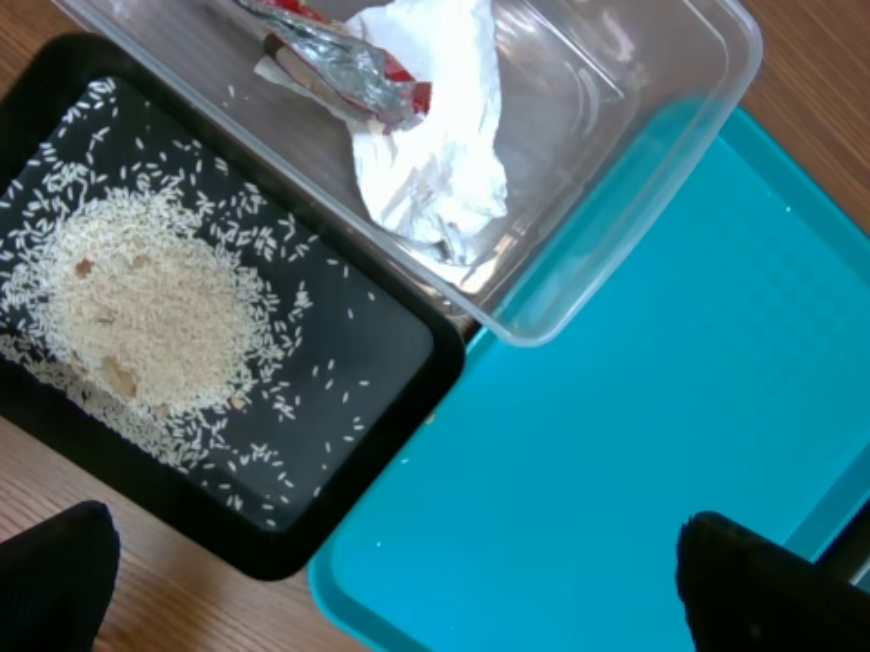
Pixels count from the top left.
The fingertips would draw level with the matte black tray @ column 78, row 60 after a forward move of 277 millimetres.
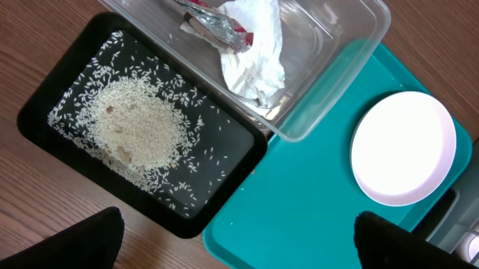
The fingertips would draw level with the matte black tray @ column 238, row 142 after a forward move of 253 millimetres.
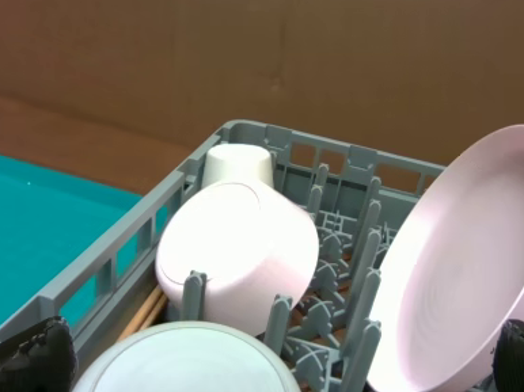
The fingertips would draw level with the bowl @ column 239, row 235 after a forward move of 176 millimetres.
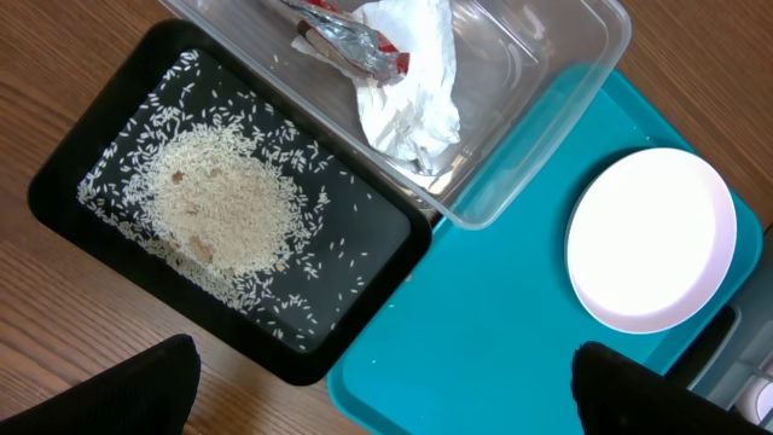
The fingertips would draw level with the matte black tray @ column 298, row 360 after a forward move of 203 millimetres.
